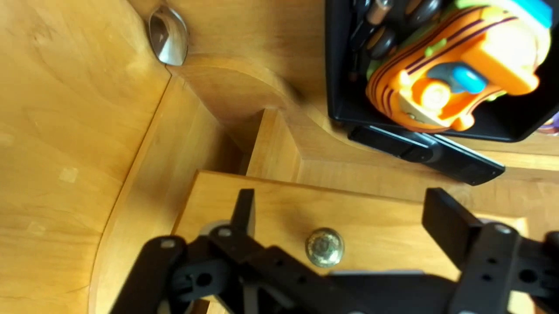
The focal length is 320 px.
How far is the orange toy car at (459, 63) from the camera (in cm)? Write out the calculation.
Real size: about 6.4 cm
Endpoints: (429, 25), (488, 100)
Apparent size = sqrt((488 - 429)^2 + (100 - 25)^2) = 95 px
Depth = focal length * real size / apparent size = 320 * 6.4 / 95 = 21.6 cm
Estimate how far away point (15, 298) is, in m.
0.233
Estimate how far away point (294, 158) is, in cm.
45.5
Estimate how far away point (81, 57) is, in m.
0.264
